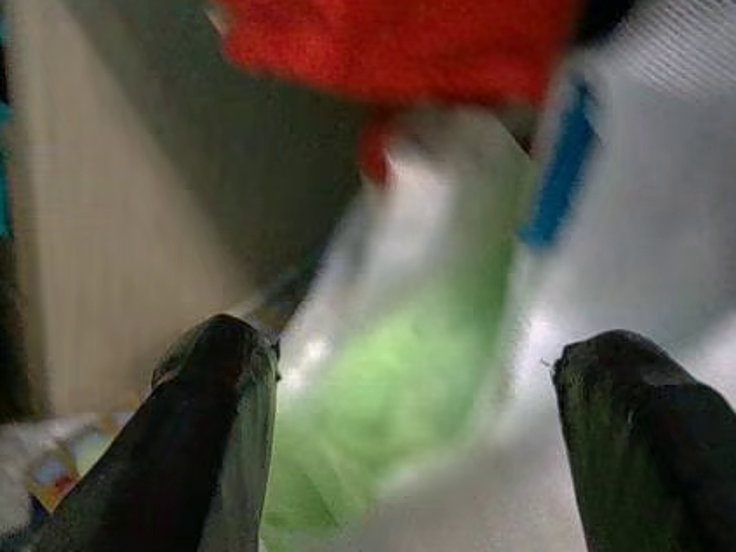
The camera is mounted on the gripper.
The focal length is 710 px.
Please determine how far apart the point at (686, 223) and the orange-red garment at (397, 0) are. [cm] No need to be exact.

8

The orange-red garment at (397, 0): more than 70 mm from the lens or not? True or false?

True.

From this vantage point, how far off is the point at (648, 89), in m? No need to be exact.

0.15

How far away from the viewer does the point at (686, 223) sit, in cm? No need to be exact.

16

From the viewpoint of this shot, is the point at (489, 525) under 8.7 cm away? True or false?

False.

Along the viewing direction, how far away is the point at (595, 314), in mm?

175

